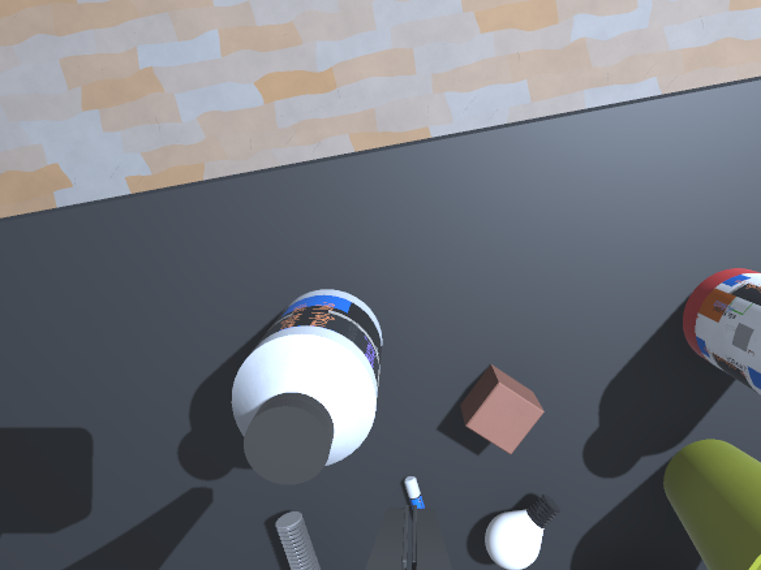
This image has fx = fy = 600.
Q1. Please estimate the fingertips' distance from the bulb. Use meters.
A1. Around 0.23 meters, I'd say.

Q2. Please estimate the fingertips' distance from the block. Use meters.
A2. Around 0.19 meters, I'd say.

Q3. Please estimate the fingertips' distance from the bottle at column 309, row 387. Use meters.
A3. Around 0.10 meters, I'd say.

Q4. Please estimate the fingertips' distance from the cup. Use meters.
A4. Around 0.21 meters, I'd say.

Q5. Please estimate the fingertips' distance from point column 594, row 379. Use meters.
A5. Around 0.24 meters, I'd say.

